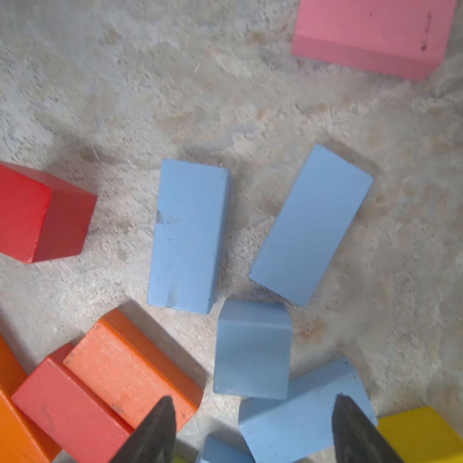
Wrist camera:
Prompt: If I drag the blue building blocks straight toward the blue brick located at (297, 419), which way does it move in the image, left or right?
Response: right

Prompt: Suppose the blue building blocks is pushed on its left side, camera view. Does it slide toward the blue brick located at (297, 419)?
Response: yes

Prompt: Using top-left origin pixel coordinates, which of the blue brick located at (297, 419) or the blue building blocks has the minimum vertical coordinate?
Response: the blue building blocks

